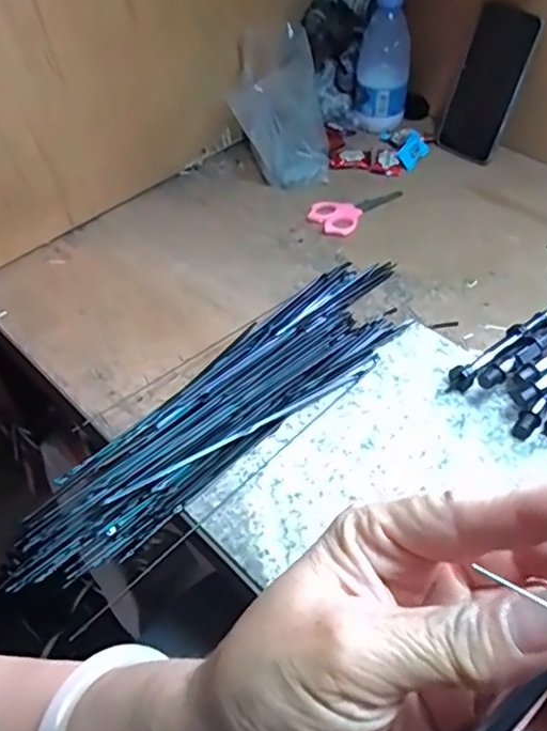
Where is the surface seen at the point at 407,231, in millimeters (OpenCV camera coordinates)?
(144, -144, 667)

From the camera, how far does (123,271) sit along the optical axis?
638 mm

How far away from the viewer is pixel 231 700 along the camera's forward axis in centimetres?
16.4

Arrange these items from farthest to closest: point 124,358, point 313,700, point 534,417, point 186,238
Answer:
point 186,238
point 124,358
point 534,417
point 313,700

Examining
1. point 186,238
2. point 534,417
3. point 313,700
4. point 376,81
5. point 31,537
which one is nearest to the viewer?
point 313,700

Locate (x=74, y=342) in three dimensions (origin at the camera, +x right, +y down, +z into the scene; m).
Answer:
(-0.189, -0.022, 0.592)

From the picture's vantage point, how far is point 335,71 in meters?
0.804

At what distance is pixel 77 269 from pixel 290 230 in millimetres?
229

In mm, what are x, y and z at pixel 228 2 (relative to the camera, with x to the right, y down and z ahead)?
(-56, -448, 765)

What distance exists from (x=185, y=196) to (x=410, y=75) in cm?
32.8

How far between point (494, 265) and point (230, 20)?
470 millimetres

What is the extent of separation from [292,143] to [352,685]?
0.654 metres

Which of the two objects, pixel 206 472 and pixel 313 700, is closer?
pixel 313 700

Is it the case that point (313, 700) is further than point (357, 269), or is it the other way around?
point (357, 269)

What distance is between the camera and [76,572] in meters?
0.399

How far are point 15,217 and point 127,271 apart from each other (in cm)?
12.9

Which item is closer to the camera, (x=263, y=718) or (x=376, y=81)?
(x=263, y=718)

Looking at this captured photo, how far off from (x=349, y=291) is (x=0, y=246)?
0.365 metres

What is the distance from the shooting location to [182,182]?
75.9 cm

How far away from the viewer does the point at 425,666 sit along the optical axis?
0.148 m

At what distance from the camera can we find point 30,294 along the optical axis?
648 millimetres

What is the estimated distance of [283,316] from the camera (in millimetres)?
549

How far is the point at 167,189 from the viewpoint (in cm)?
74.8
